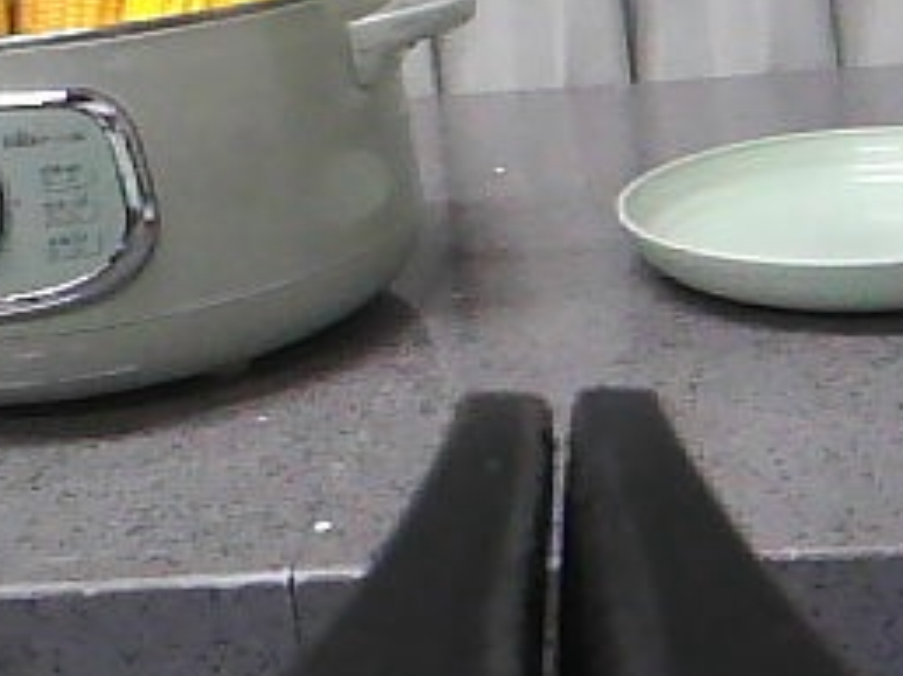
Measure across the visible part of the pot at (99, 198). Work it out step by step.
True size ≈ 12.1 cm
Endpoints: (84, 32), (118, 388)
Apparent size = sqrt((118 - 84)^2 + (388 - 32)^2) = 358 px
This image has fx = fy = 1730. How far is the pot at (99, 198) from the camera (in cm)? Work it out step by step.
Depth = focal length * true size / apparent size = 1730 * 12.1 / 358 = 58.5 cm
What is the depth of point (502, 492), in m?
0.099
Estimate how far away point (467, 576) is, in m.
0.090
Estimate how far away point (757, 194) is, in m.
0.756
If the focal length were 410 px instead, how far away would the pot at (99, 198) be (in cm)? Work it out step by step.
Depth = focal length * true size / apparent size = 410 * 12.1 / 358 = 13.9 cm
